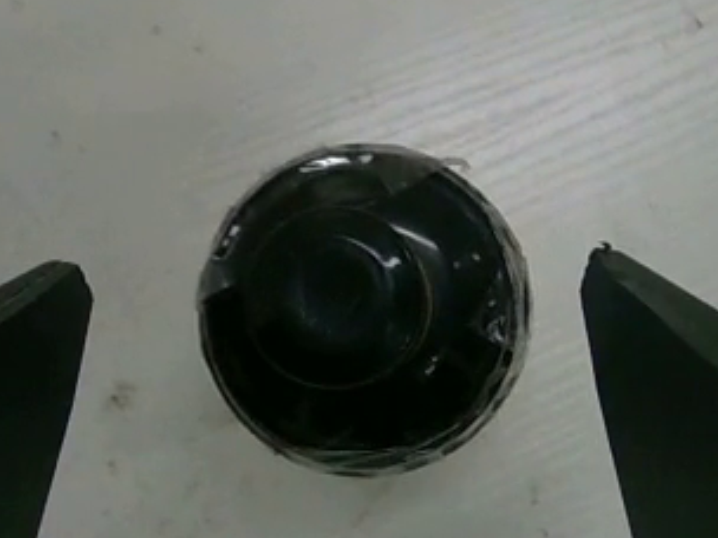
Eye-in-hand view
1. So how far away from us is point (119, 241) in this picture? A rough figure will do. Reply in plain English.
The camera sees point (119, 241) at a depth of 27cm.
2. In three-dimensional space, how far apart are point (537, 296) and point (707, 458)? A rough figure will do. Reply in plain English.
The vector from point (537, 296) to point (707, 458) has a length of 17cm.
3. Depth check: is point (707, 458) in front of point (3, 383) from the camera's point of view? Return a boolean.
true
